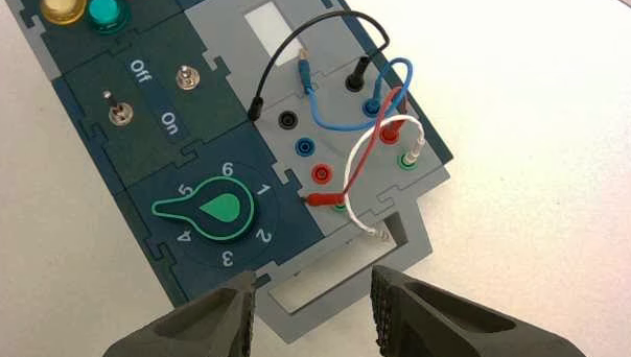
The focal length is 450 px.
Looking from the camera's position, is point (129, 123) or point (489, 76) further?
point (489, 76)

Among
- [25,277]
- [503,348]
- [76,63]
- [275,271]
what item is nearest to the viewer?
[503,348]

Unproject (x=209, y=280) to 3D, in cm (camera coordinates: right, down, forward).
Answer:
(-7.0, 6.8, 28.6)

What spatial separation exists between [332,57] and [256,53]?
0.056 meters

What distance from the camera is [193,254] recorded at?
0.949ft

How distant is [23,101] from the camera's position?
1.294ft

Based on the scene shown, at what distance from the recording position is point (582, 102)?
0.441m

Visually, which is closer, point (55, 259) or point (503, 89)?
point (55, 259)

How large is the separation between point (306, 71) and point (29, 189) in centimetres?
26.7

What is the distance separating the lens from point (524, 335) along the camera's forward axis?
8.7cm

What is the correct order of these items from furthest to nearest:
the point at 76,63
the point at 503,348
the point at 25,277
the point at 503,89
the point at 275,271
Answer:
the point at 503,89 > the point at 25,277 > the point at 76,63 > the point at 275,271 > the point at 503,348

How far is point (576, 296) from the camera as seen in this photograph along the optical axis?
1.293 feet

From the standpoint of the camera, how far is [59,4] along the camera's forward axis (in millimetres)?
317

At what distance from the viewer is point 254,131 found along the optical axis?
31.4 centimetres

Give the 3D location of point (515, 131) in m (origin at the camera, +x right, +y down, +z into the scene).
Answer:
(0.185, -0.043, 0.428)

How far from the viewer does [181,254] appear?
28.8 cm

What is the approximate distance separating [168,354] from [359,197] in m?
0.240

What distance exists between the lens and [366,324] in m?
0.373

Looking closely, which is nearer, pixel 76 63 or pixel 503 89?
pixel 76 63

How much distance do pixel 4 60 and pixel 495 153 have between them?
1.525 ft

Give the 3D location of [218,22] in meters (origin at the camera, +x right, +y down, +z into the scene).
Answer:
(-0.072, -0.115, 0.332)

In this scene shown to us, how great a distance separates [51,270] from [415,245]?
0.985ft

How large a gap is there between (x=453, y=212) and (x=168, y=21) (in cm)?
28.4
